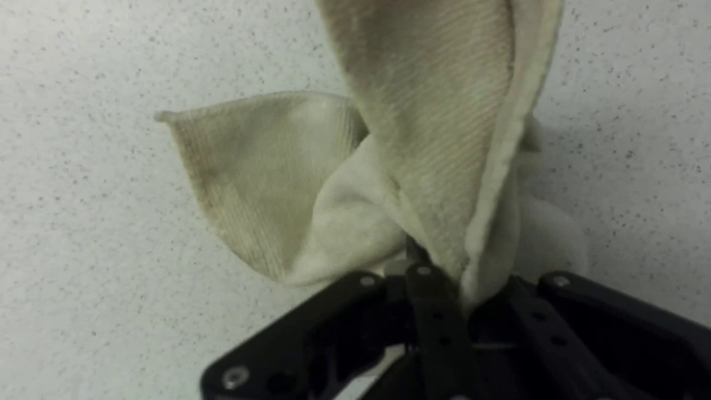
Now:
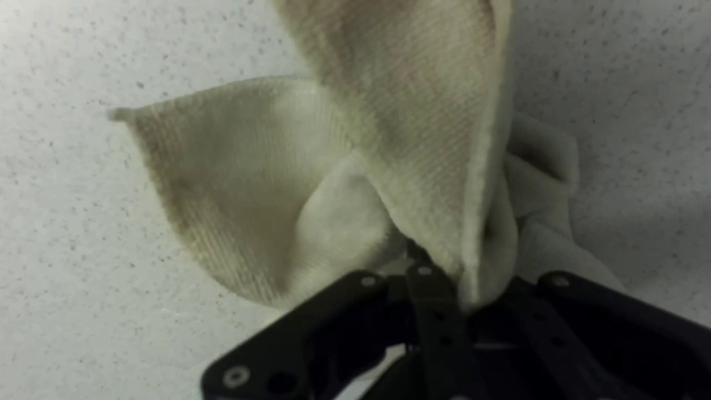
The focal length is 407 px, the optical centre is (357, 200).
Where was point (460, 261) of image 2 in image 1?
moved
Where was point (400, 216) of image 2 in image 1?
moved
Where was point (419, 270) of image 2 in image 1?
on the gripper
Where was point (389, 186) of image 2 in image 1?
moved
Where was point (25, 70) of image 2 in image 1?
[16, 297]
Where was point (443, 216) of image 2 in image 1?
moved
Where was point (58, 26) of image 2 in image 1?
[53, 284]
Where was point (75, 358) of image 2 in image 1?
out of view
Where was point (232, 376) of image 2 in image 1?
on the gripper
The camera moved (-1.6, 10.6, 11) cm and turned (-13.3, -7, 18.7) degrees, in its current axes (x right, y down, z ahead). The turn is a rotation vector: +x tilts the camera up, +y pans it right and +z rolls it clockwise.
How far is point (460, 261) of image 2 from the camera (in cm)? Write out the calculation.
Match in image 1: it moved, so can't triangulate
Estimated depth ≈ 12.7 cm
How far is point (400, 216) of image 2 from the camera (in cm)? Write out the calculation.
Match in image 1: it moved, so can't triangulate
Estimated depth ≈ 13.7 cm
